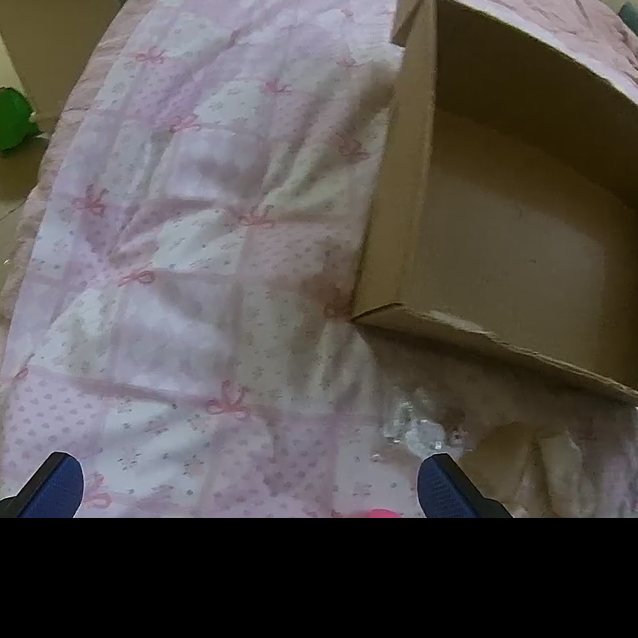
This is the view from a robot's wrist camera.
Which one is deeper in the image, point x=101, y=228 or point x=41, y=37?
point x=41, y=37
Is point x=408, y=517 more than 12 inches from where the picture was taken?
no
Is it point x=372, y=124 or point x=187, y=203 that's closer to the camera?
point x=187, y=203
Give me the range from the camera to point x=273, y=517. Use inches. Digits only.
6.6
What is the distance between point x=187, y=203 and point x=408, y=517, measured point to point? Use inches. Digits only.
9.2
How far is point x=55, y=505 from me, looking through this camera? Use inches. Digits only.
2.7
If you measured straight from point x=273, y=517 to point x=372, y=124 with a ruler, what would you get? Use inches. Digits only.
11.5
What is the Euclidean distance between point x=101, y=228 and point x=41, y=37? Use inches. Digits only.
26.1
